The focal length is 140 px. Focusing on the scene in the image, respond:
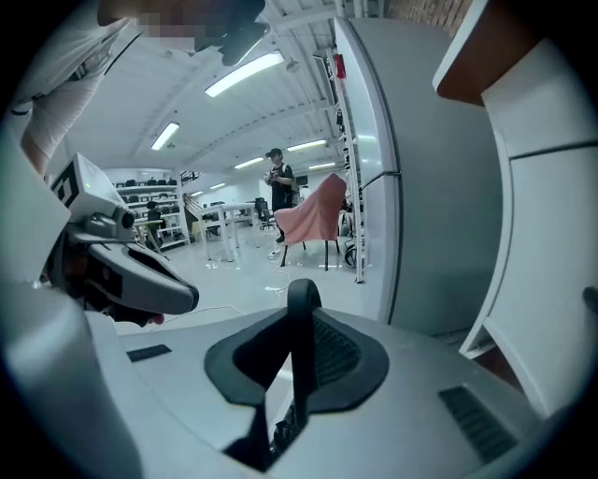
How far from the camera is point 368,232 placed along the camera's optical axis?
70.3cm

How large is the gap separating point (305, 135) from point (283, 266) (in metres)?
4.065

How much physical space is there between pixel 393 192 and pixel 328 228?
957 mm

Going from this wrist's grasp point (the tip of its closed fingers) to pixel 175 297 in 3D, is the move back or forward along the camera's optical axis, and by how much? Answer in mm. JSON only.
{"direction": "back", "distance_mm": 19}

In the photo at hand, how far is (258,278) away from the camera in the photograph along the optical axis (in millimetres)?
1322

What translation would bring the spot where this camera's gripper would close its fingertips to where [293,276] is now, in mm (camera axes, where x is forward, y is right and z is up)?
(1193, -58, -306)

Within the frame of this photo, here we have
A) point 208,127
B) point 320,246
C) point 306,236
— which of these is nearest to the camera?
point 306,236

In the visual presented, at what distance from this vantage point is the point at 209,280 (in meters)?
1.343

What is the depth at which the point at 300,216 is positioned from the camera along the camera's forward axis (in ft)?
4.328

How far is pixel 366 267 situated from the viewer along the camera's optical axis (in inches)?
31.80

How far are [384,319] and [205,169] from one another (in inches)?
228.35

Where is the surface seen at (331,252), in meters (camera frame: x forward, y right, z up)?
(1.828, 0.401, -0.182)

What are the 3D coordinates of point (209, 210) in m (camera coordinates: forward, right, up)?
(1.742, -1.260, 0.378)

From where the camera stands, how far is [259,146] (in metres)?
3.899

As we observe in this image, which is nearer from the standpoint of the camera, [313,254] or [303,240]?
[303,240]

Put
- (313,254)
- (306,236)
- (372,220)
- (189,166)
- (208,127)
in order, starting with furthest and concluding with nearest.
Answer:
(189,166)
(208,127)
(313,254)
(306,236)
(372,220)

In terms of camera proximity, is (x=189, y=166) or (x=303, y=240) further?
(x=189, y=166)

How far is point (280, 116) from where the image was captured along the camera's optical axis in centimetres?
261.9

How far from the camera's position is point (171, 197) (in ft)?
10.922

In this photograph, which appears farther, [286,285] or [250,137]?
[250,137]

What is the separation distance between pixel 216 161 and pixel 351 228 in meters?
4.829

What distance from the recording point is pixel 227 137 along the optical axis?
3151mm

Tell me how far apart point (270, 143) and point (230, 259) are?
12.564 ft

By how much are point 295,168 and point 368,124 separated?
14.662 feet

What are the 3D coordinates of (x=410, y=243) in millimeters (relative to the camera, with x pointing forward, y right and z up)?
(375, 342, -17)

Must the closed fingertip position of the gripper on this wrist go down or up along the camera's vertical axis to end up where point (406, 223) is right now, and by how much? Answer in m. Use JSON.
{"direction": "up", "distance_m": 0.099}

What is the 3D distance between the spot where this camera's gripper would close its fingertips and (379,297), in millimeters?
480
